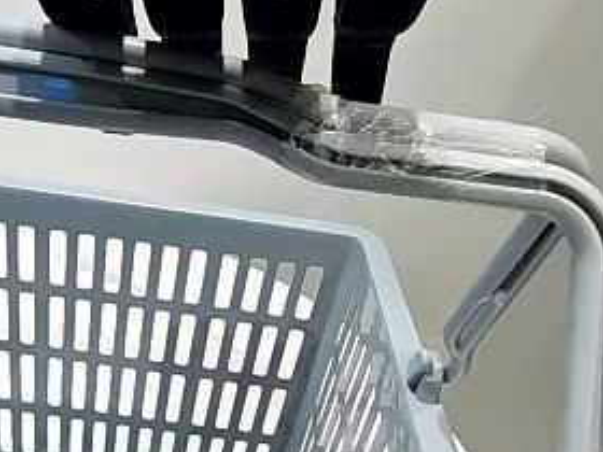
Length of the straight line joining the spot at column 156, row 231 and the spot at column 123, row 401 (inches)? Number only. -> 4.6
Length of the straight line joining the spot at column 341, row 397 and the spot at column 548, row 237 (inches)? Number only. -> 7.5
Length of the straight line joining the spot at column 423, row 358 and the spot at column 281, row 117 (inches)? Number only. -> 5.9
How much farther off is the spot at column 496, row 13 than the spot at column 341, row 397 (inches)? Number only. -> 13.6
